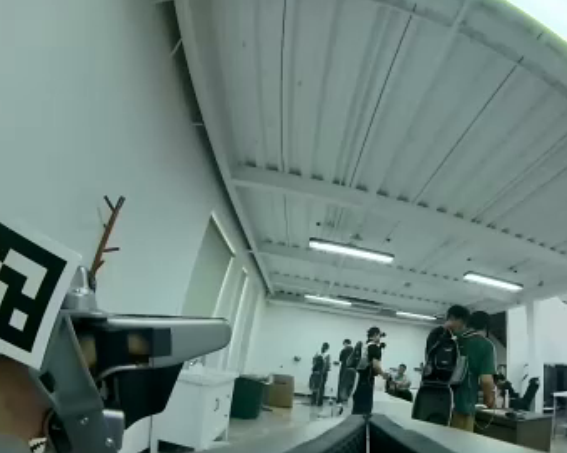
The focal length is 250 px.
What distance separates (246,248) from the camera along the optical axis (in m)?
4.533

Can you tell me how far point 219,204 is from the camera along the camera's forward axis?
3.271 m

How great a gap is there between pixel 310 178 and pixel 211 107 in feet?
3.831

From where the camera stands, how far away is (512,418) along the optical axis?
96.1 centimetres

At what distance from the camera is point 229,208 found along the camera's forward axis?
362.7 cm

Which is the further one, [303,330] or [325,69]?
[303,330]

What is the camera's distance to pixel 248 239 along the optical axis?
410.5cm

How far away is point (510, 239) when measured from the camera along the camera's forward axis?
7.669ft

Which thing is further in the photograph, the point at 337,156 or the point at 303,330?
the point at 303,330

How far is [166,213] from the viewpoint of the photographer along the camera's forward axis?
220.8 centimetres

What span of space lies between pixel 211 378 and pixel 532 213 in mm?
3759

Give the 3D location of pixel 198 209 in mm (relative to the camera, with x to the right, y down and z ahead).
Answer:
(-885, -186, 2753)

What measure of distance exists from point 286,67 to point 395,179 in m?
1.418

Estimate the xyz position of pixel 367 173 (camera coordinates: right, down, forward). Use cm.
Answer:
(79.8, -55.5, 244.4)

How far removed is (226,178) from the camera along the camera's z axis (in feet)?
9.235

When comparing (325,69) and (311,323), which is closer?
(325,69)

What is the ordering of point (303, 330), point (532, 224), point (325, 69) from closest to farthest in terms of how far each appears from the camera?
point (325, 69) < point (532, 224) < point (303, 330)

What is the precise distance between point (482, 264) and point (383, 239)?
1808mm

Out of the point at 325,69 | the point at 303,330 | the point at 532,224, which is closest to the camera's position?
the point at 325,69

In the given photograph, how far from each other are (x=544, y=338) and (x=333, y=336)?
4.473m

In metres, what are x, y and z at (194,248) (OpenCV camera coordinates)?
(-0.939, 0.206, 2.754)

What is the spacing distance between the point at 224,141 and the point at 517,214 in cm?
319.4

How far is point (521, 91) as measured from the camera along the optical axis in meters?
1.182
